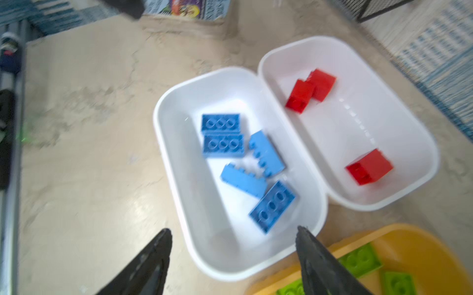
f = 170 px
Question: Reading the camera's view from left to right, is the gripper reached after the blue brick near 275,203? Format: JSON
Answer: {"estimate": "no"}

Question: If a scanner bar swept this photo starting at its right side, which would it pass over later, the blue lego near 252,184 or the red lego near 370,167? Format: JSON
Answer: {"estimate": "the blue lego"}

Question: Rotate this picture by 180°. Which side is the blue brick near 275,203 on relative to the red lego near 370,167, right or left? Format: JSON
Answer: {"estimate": "right"}

